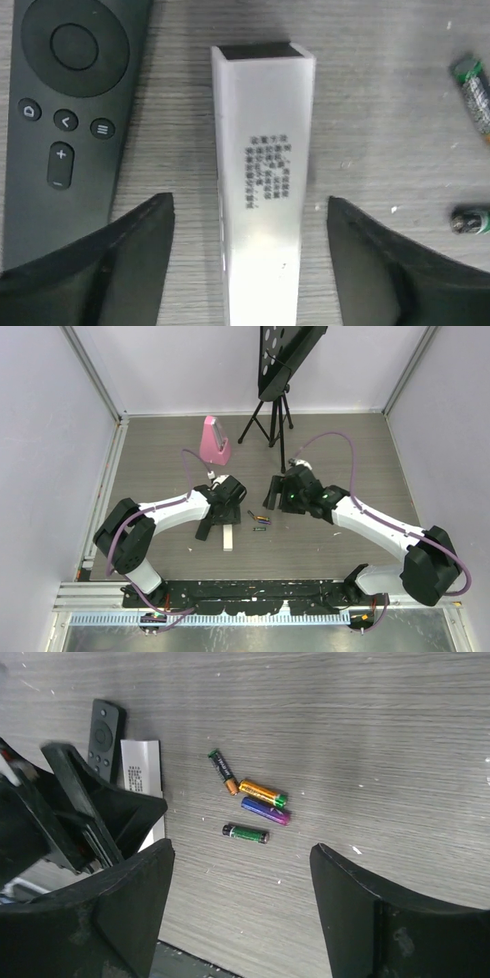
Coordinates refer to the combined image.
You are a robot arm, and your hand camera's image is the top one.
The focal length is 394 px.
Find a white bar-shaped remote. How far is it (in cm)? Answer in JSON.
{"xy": [262, 203], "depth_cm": 13.5}
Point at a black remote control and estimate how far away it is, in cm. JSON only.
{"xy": [75, 93], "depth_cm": 12.7}
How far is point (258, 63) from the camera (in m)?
0.112
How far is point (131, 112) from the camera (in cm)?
13.8
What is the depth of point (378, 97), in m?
0.149
